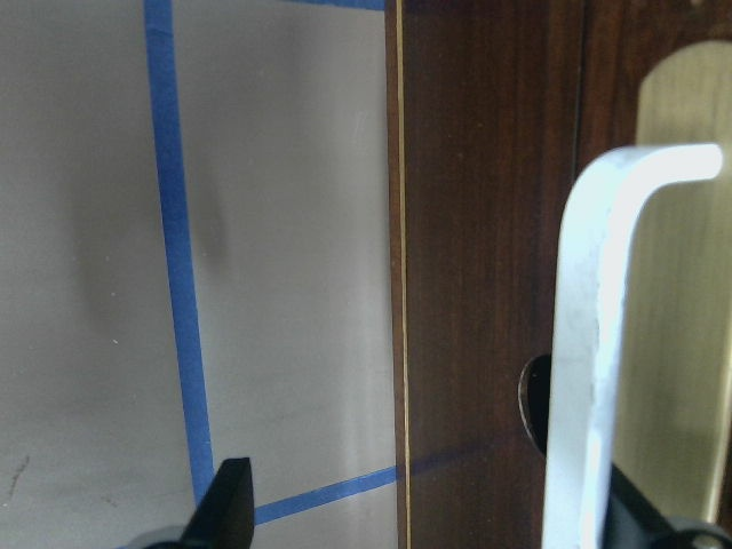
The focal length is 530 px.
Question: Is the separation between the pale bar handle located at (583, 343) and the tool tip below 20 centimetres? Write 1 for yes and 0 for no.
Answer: 1

